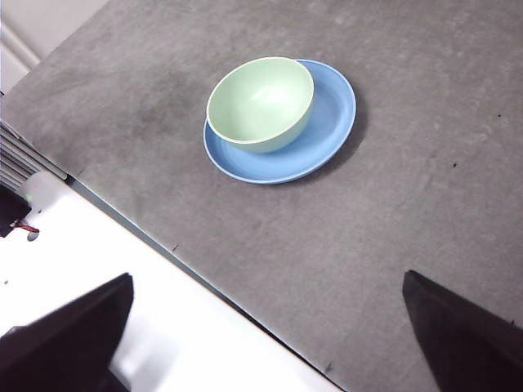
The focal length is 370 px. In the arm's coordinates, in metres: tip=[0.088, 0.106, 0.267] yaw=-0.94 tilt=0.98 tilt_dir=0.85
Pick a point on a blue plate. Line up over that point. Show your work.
Blue plate: pixel (328, 122)
Going straight down, the gripper lands at: (356, 378)
Offset right in the image ≈ 0.004 m
Offset up in the image ≈ 0.287 m
Image right, in the arm's axes = (cos(yaw), sin(yaw)) = (cos(-0.94), sin(-0.94)) = (0.590, -0.808)
Image up, in the arm's axes = (-sin(yaw), cos(yaw)) = (0.808, 0.590)
Move = offset right × image right + offset up × image up = 0.004 × (0.590, -0.808) + 0.287 × (0.808, 0.590) = (0.234, 0.166) m
Target = tip + move = (0.088, 0.106) + (0.234, 0.166) = (0.322, 0.272) m
Distance to move = √(0.234² + 0.166²) = 0.287 m
Lined up to begin with (within 0.02 m)? 0.287 ≥ 0.02, so no
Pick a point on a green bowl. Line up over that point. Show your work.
Green bowl: pixel (260, 103)
Going straight down, the gripper lands at: (356, 378)
Offset right in the image ≈ -0.082 m
Offset up in the image ≈ 0.335 m
Image right, in the arm's axes = (cos(yaw), sin(yaw)) = (cos(-0.94), sin(-0.94)) = (0.590, -0.808)
Image up, in the arm's axes = (-sin(yaw), cos(yaw)) = (0.808, 0.590)
Move = offset right × image right + offset up × image up = -0.082 × (0.590, -0.808) + 0.335 × (0.808, 0.590) = (0.222, 0.264) m
Target = tip + move = (0.088, 0.106) + (0.222, 0.264) = (0.310, 0.370) m
Distance to move = √(0.222² + 0.264²) = 0.345 m
Lined up to begin with (within 0.02 m)? 0.345 ≥ 0.02, so no
